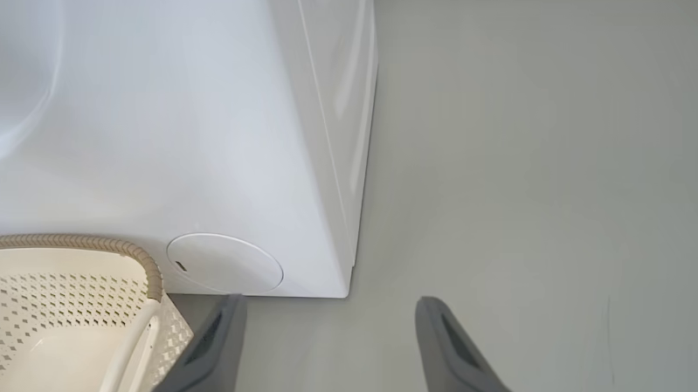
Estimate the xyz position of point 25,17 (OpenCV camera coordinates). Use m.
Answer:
(-0.176, -0.098, 0.226)

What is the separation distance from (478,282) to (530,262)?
0.056m

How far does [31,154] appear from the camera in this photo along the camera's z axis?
28.5 cm

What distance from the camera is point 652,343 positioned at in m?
0.363

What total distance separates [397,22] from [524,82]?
0.844 feet

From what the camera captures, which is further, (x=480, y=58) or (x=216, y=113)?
(x=480, y=58)

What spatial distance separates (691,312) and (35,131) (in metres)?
0.532

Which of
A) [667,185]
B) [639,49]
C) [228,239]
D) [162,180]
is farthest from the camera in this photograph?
[639,49]

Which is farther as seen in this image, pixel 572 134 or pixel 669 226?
pixel 572 134

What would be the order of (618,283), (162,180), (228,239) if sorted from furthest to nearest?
(618,283) > (228,239) > (162,180)

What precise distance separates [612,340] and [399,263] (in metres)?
0.197

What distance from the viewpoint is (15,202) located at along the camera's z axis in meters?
0.332

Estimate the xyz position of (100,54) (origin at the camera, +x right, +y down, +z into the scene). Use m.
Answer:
(-0.130, -0.074, 0.221)

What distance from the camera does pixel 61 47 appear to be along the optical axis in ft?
0.721

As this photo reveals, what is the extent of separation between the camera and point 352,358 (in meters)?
0.387

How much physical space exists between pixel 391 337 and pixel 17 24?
363mm

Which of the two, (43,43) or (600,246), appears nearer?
(43,43)

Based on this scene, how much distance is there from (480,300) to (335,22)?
0.913ft

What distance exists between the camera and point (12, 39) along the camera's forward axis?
0.238 m

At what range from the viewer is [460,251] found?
1.474 feet

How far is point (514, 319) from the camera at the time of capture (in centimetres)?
39.4

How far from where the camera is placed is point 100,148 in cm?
27.5

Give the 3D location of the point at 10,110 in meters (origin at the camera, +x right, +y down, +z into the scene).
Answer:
(-0.228, -0.059, 0.276)
